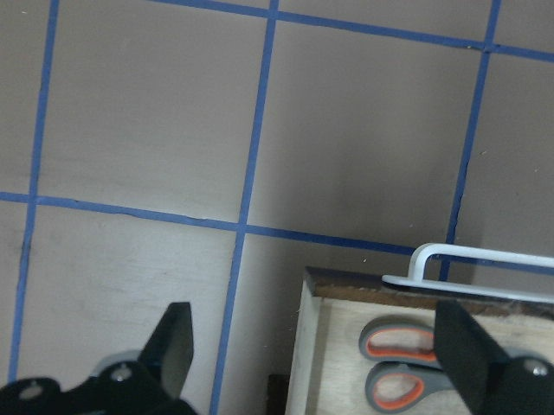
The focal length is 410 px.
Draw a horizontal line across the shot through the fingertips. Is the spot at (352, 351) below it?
Yes.
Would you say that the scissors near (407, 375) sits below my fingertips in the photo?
Yes.
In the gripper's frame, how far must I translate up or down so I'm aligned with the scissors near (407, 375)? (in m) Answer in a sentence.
The gripper's vertical error to the scissors near (407, 375), expressed in its own frame, is 0.144 m down.
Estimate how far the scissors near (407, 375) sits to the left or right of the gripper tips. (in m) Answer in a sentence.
Taken left-right from the claw, the scissors near (407, 375) is located 0.091 m right.
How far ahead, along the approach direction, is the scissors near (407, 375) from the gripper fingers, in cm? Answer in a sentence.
The scissors near (407, 375) lies ahead of the gripper tips, along the gripper axis, by 16.5 cm.
